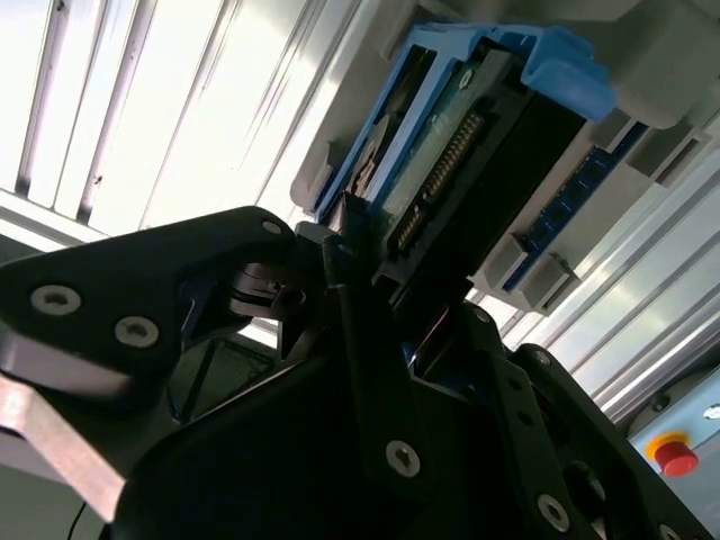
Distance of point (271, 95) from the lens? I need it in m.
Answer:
approximately 0.269 meters
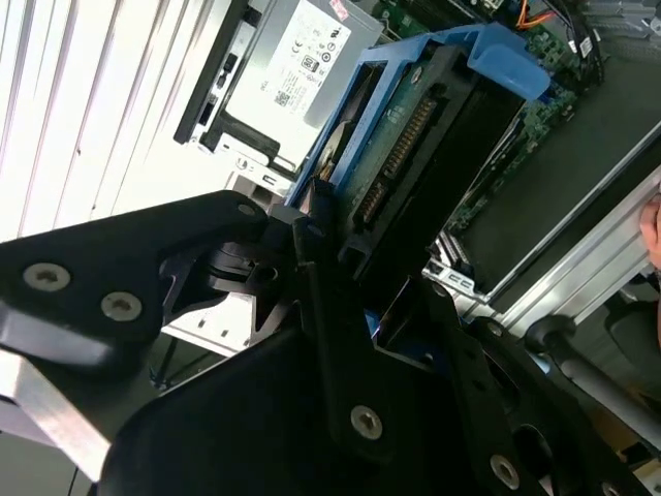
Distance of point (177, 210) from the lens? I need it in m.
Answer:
approximately 0.096 meters
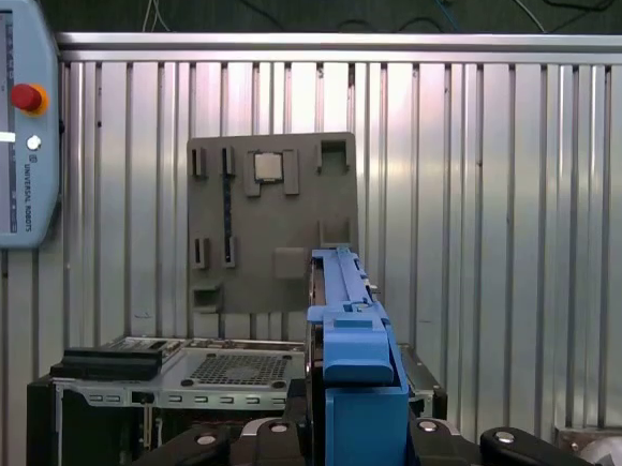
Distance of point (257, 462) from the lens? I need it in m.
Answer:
approximately 0.097 meters
